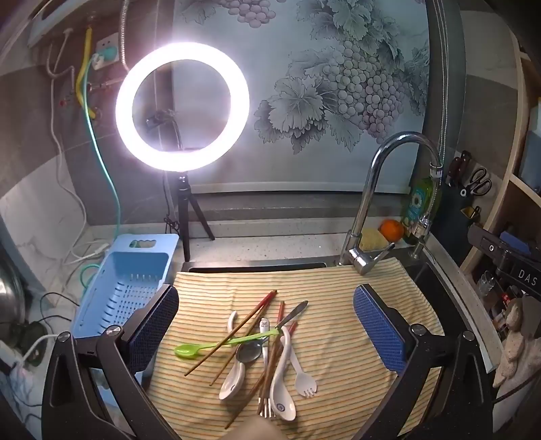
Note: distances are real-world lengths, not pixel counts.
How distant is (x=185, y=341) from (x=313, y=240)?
421 mm

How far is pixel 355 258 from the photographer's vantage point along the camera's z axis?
16.87 inches

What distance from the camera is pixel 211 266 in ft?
1.597

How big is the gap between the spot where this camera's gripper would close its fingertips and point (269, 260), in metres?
0.385

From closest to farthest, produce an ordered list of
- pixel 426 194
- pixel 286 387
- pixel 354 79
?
pixel 286 387, pixel 354 79, pixel 426 194

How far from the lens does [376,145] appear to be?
20.63 inches

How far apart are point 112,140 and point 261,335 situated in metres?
0.554

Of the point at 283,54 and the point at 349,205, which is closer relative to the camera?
the point at 283,54

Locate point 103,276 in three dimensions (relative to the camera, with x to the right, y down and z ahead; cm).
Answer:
(-36.3, 11.4, 34.8)

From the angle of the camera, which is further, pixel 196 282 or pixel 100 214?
pixel 100 214

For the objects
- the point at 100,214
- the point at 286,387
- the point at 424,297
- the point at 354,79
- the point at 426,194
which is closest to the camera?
the point at 286,387

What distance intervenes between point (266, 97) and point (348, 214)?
39.3 centimetres

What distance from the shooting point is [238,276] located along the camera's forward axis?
41.9cm

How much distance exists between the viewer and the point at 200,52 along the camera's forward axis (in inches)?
9.66

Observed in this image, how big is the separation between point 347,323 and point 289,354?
0.402 feet

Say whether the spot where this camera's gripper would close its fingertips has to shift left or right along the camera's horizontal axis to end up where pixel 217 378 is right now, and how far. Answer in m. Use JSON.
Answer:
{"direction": "left", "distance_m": 0.075}

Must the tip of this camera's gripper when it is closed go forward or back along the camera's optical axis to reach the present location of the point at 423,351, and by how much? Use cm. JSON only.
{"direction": "back", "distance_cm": 8.2}

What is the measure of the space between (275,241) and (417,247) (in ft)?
1.403

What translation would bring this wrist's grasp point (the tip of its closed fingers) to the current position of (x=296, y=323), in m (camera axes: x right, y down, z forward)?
(0.052, 0.136, 0.204)

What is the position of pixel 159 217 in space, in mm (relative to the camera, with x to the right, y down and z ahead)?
(-308, -23, 537)

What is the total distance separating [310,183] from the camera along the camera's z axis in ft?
1.907

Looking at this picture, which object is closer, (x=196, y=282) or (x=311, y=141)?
(x=196, y=282)

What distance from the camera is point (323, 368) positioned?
0.859 ft

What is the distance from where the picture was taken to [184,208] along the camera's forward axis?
1.469 feet

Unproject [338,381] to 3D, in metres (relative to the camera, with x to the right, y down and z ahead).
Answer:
(0.110, 0.239, 0.239)

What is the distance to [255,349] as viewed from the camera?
0.950 feet

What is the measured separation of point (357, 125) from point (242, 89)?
0.343 meters
